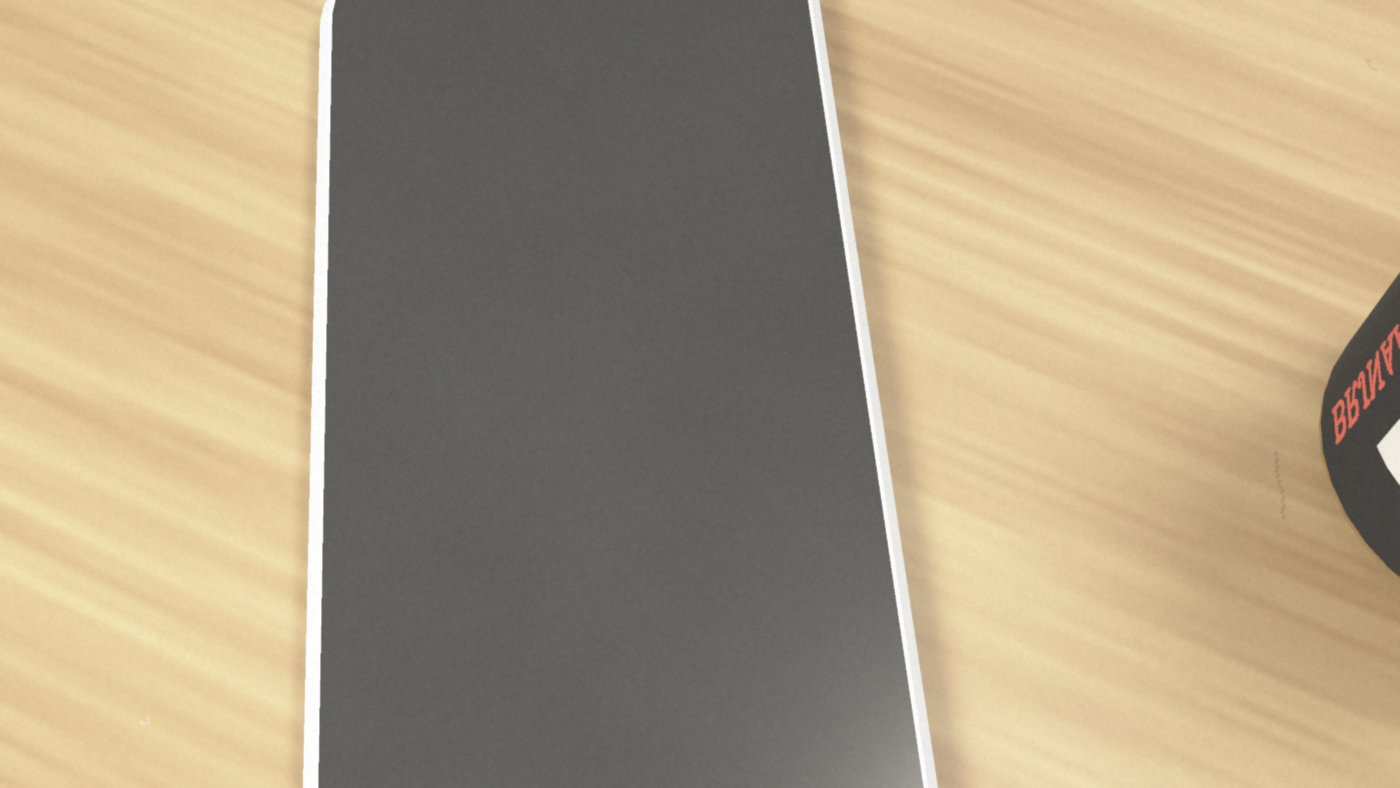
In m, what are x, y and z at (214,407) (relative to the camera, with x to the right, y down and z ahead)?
(-0.067, 0.002, 0.240)

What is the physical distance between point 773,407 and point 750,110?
5.0 centimetres

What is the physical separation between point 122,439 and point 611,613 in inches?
2.88

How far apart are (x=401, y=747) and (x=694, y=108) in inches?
4.05

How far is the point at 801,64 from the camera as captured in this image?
261 millimetres

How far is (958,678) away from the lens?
22.5 centimetres

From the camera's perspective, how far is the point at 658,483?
22.8 cm

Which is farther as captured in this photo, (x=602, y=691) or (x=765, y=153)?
(x=765, y=153)

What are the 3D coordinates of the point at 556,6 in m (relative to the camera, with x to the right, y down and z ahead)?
(-0.022, -0.059, 0.265)

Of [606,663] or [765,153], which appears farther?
[765,153]

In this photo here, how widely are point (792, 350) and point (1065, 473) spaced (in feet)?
0.14

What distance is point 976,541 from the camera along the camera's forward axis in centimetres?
23.4

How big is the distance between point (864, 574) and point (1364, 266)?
9.4 centimetres

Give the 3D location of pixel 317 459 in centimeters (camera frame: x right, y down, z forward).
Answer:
(-5.0, 0.9, 22.9)

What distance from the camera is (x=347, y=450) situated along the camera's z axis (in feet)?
0.75

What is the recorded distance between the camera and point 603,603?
0.22 m

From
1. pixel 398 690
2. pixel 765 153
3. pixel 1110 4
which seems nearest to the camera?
pixel 398 690

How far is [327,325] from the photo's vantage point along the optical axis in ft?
0.78

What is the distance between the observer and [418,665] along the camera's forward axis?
0.21 meters

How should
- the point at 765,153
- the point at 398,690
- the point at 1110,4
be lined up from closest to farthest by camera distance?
1. the point at 398,690
2. the point at 765,153
3. the point at 1110,4

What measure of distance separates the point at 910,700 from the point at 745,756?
0.02 meters

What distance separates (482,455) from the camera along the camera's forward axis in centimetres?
22.9

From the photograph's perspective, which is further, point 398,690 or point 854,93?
point 854,93
